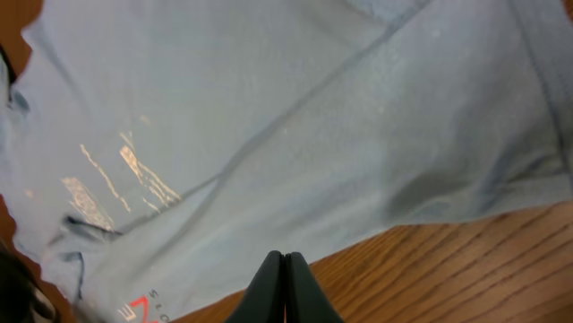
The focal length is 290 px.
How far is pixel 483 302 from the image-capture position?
0.618 feet

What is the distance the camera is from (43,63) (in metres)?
0.318

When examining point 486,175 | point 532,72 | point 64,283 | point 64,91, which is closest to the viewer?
point 532,72

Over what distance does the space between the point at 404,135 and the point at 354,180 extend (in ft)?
0.148

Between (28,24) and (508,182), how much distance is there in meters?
0.453

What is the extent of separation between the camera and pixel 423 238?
0.192 m

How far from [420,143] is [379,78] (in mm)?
46

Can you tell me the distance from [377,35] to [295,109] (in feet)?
0.227

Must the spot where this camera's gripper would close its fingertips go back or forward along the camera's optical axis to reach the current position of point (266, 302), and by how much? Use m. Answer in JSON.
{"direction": "back", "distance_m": 0.034}

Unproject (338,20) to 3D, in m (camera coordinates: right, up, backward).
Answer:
(0.033, 0.083, -0.172)

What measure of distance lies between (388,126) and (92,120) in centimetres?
30.3

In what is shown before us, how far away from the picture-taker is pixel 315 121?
7.85 inches

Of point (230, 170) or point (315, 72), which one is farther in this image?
point (230, 170)

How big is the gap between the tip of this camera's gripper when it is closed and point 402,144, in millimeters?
120

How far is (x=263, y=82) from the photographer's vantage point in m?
0.208

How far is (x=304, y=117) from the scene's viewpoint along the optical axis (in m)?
0.202

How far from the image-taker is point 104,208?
1.179ft

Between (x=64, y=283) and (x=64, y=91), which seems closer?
(x=64, y=91)

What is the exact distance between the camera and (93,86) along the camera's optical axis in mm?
293

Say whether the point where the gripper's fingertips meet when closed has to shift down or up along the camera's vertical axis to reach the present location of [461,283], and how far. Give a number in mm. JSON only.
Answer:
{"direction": "down", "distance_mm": 47}

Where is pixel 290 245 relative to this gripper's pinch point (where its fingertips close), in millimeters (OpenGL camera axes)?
(6, -37, -149)

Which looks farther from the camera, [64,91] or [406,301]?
[64,91]

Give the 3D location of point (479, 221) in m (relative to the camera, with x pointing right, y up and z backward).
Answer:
(0.118, -0.037, -0.174)

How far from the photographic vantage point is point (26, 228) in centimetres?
49.4

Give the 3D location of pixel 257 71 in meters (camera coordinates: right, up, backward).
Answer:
(-0.019, 0.063, -0.207)

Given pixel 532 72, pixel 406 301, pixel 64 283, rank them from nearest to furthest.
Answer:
pixel 532 72, pixel 406 301, pixel 64 283

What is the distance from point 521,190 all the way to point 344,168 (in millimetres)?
100
